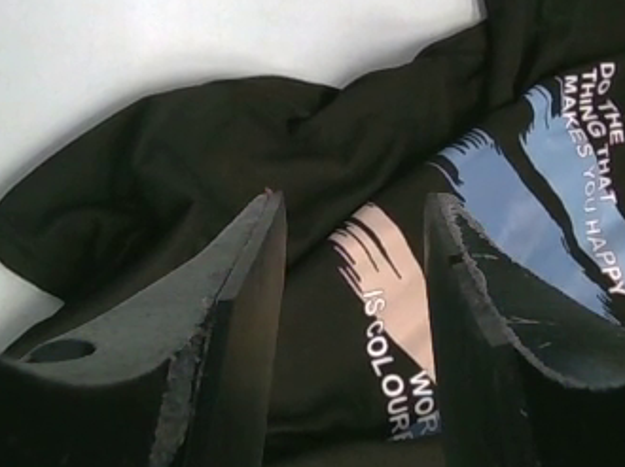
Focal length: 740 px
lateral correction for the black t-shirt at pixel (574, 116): Right.
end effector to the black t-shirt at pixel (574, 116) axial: 23.1 centimeters.
